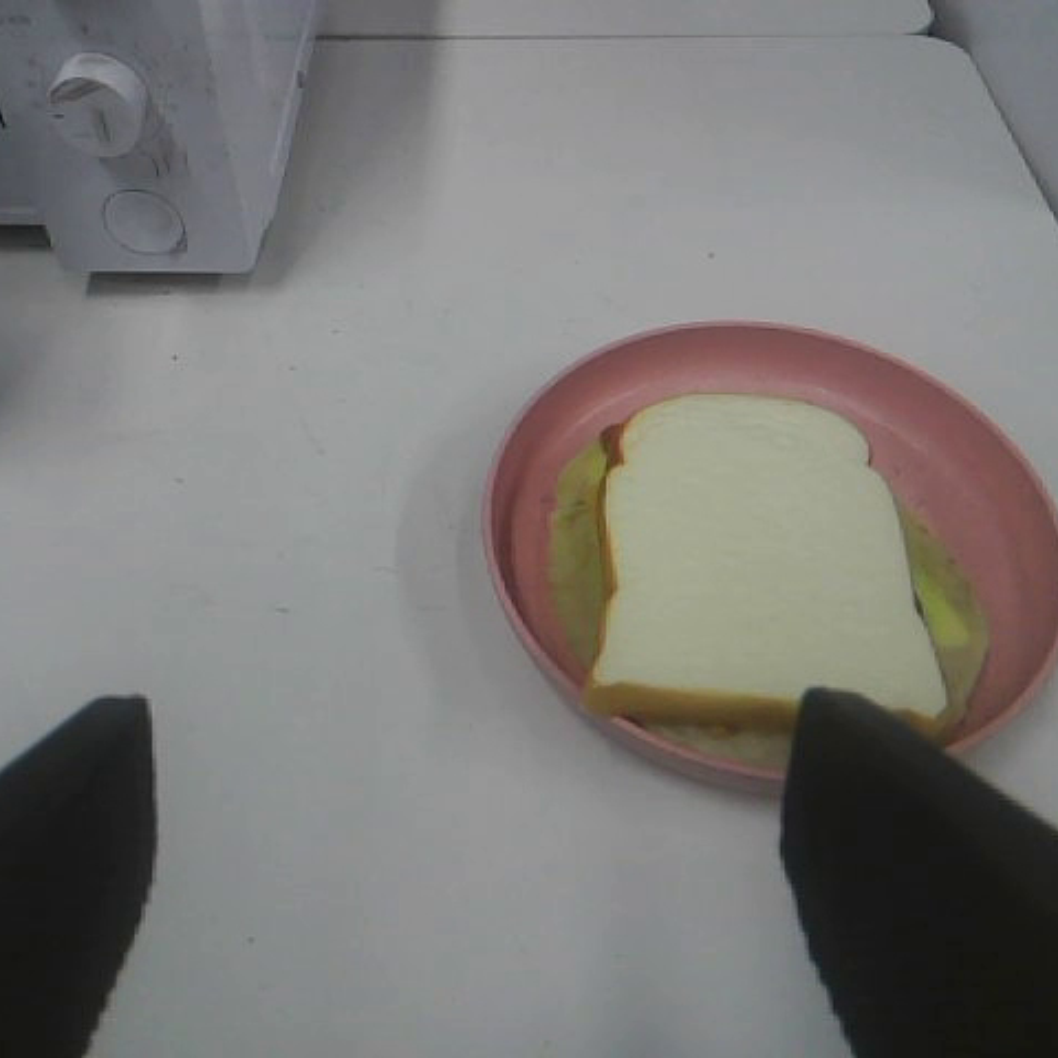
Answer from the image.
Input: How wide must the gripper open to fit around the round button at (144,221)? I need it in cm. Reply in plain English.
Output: The round button at (144,221) is approximately 3.5 centimetres in width.
